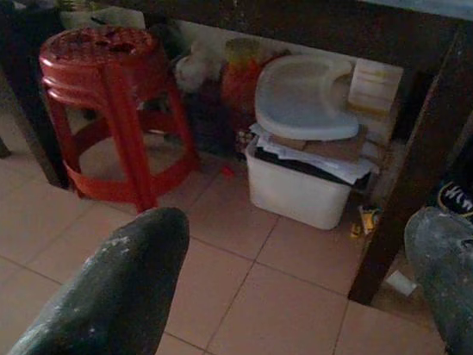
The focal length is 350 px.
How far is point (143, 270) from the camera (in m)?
0.070
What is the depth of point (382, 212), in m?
0.641
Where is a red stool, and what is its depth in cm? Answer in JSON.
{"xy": [106, 69], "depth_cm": 75.0}
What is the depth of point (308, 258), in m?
0.946
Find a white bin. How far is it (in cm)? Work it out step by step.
Position in the image: (311, 200)
Opposite edges: (248, 168), (340, 215)
Size in the image = √((340 - 248)² + (215 - 168)²) = 103 px
True size ≈ 28.4 cm
Depth = focal length · true size / size in the image = 350 · 28.4 / 103 = 96.5 cm
